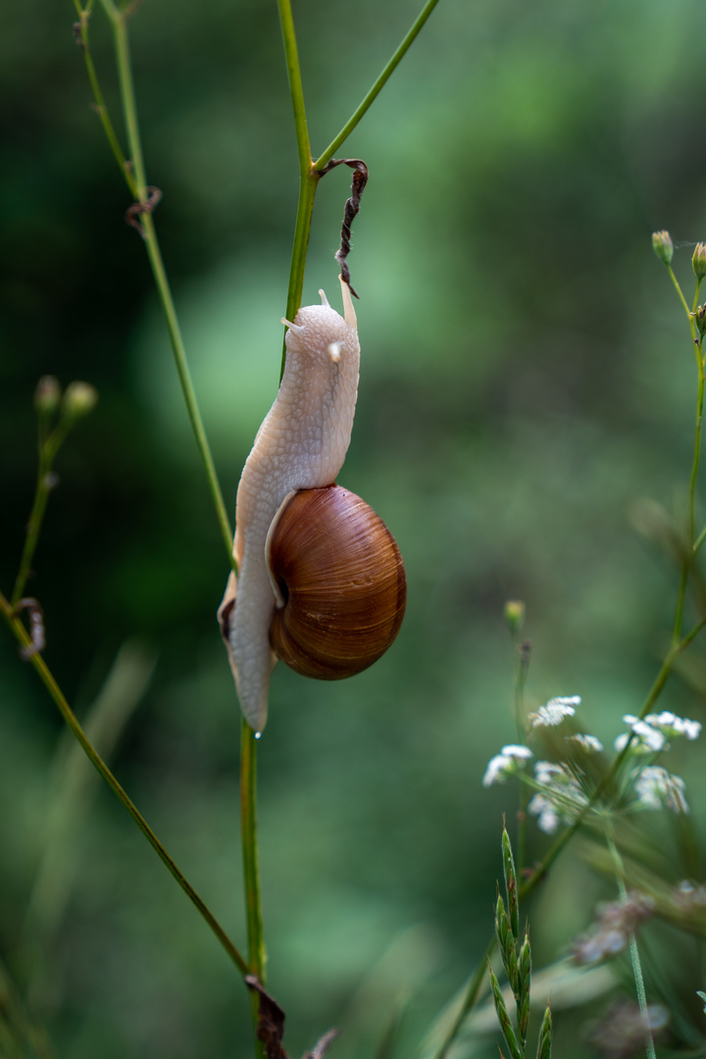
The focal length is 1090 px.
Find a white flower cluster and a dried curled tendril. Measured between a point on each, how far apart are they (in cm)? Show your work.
White flower cluster: at (655, 731), depth ~ 19.5 cm
Dried curled tendril: at (348, 211), depth ~ 19.8 cm
Offset in the image plane ~ 10.9 cm
Depth offset = 19.8 - 19.5 = 0.3 cm
Total distance = sqrt(offset in the image plane**2 + depth offset**2) = sqrt(10.9**2 + 0.3**2) = 10.9 cm
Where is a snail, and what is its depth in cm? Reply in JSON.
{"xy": [307, 527], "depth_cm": 22.3}
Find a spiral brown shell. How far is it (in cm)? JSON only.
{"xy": [334, 584], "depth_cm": 21.6}
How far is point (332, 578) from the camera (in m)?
0.217
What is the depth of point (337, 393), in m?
0.235
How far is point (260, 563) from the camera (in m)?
0.236
